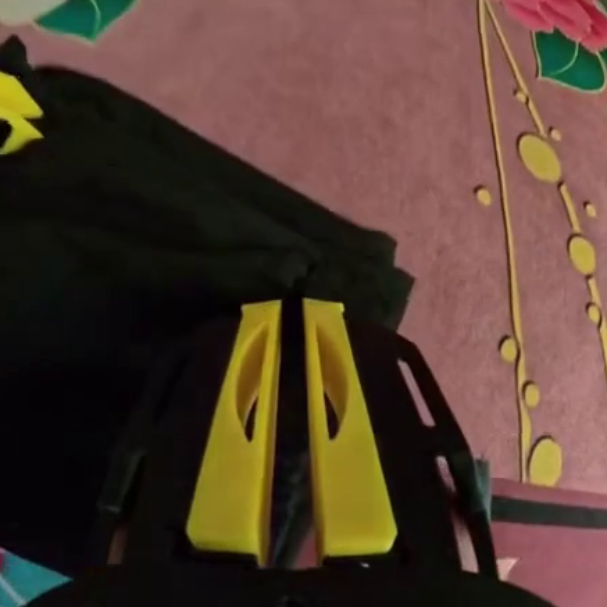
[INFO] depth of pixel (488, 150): 299 mm.
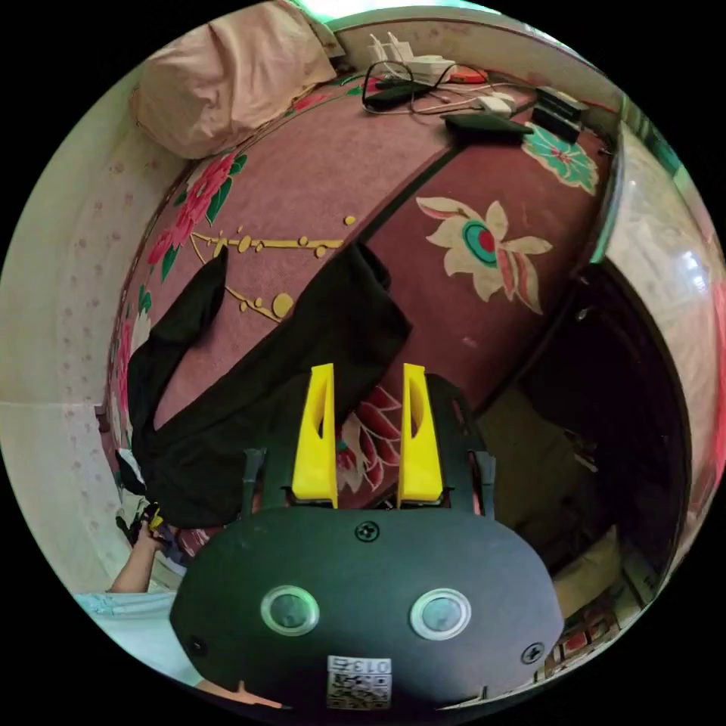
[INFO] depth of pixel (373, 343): 221 mm.
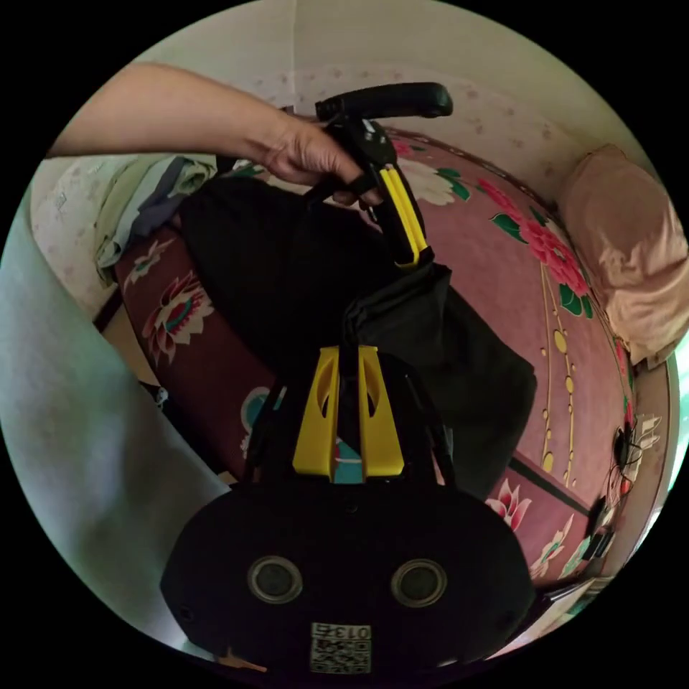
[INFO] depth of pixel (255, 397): 222 mm.
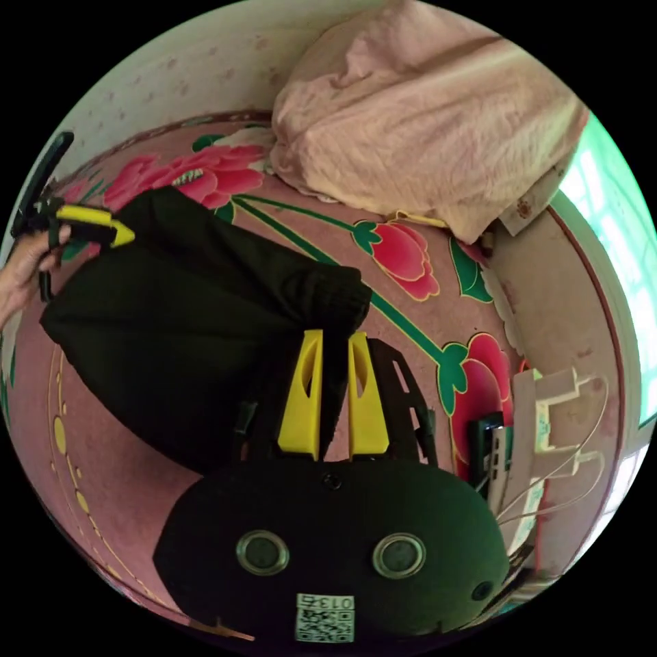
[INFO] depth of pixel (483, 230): 340 mm.
